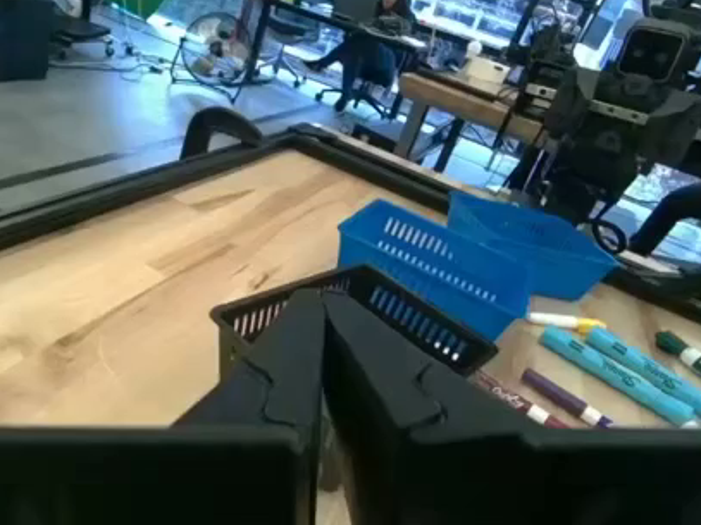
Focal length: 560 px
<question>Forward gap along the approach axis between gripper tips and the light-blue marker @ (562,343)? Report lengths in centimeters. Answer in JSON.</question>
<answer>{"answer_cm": 31.8}</answer>
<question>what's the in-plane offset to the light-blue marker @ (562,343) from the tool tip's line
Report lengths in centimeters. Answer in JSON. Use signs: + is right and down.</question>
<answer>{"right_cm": 23.9, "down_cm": 20.7}</answer>
